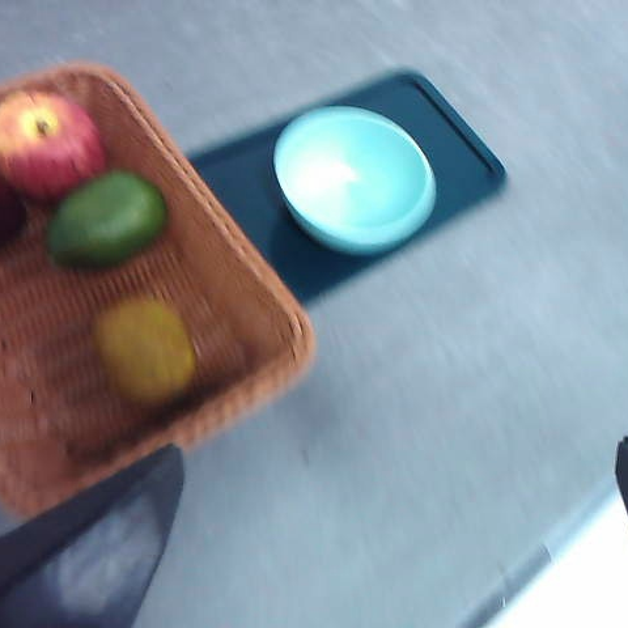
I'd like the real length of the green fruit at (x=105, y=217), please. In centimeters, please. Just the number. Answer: 8.2
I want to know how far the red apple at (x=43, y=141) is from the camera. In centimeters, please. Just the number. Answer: 38.4
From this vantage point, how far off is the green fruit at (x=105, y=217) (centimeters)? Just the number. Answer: 39.2
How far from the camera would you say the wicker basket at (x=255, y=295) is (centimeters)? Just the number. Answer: 40.0
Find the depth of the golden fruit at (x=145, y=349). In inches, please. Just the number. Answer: 14.3
